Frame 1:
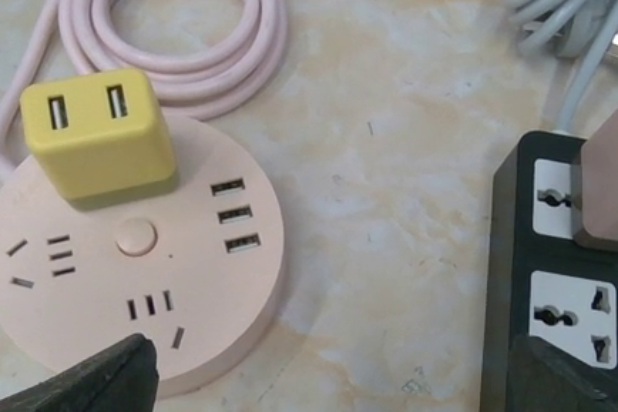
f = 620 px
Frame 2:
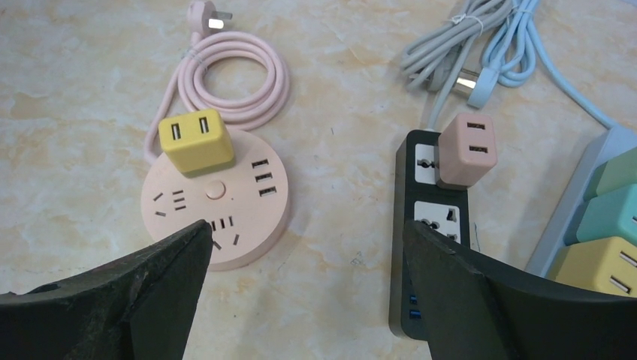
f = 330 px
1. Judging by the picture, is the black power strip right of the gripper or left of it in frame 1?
right
